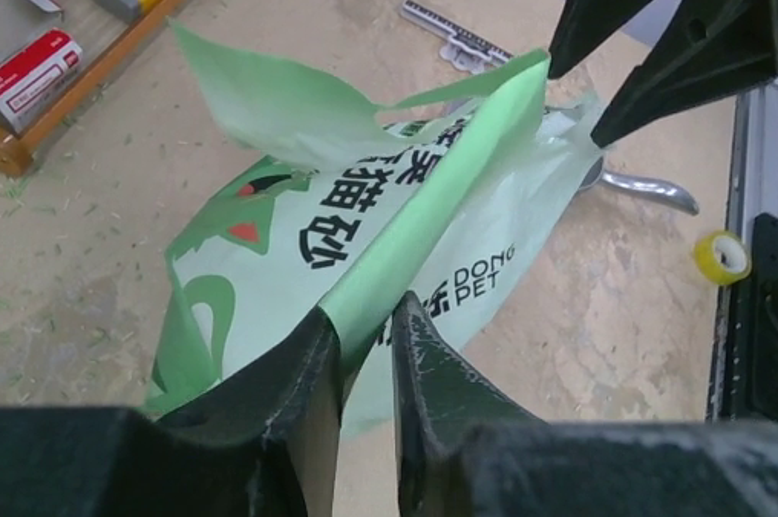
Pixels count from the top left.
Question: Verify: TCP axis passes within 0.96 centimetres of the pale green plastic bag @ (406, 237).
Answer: no

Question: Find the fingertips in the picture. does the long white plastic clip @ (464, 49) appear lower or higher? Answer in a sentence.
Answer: In the picture, the long white plastic clip @ (464, 49) appears higher than the fingertips.

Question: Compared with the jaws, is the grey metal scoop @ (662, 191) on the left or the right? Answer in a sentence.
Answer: For alignment with the grey metal scoop @ (662, 191), the direction of travel is right.

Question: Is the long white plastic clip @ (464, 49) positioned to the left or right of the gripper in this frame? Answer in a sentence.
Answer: From the hand's current position, the long white plastic clip @ (464, 49) is to the right.

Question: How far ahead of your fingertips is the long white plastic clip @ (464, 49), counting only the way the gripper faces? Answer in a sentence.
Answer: Moving straight along its axis, the tool tip reaches the level of the long white plastic clip @ (464, 49) after 40.0 centimetres.

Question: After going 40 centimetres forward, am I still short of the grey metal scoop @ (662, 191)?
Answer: no

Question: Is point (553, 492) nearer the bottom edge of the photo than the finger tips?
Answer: Yes.

